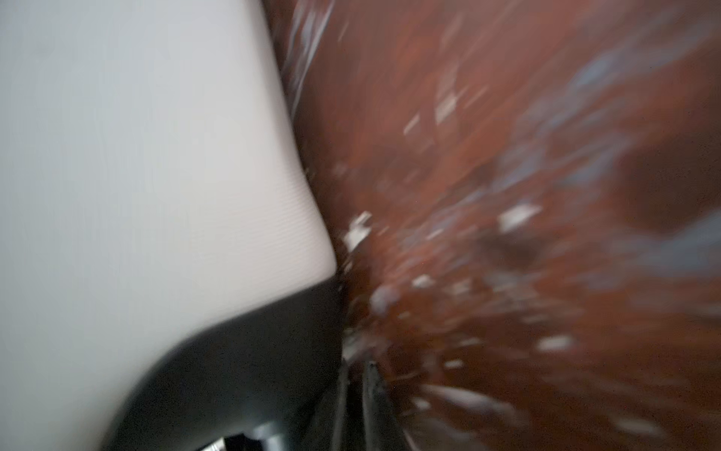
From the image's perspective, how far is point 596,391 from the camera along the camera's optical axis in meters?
0.047

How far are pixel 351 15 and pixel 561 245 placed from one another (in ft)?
0.269

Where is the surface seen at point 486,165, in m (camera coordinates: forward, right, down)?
(0.056, 0.030, -0.013)

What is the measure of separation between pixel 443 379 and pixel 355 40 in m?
0.099

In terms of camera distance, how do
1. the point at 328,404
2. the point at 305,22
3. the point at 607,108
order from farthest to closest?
the point at 305,22
the point at 328,404
the point at 607,108

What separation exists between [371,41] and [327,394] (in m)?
0.098

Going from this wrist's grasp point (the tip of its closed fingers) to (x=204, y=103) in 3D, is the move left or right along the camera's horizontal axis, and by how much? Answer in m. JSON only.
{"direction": "left", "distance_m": 0.038}

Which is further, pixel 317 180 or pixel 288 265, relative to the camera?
pixel 317 180

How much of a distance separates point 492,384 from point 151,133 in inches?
3.94

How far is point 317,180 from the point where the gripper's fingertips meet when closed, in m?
0.071

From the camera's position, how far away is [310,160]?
0.108 metres

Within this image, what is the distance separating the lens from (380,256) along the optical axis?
8.4 cm

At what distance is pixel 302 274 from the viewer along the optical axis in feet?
0.251

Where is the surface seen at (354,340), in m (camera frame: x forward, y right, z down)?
(0.102, 0.001, 0.043)

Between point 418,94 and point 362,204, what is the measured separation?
0.117 ft

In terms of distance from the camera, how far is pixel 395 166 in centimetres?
7.5

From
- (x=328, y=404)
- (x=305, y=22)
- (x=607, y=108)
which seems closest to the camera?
(x=607, y=108)

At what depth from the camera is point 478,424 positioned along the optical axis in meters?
0.066

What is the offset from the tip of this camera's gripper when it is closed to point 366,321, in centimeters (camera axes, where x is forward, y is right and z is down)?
(0.1, 0.7, -1.8)

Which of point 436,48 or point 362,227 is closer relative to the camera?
point 436,48

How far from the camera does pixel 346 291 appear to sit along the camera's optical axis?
10.2cm

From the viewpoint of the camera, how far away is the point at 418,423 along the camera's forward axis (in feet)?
0.270

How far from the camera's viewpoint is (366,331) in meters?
0.096

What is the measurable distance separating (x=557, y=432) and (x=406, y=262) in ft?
0.153

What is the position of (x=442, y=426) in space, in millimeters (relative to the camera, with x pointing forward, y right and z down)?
(75, 27, 55)
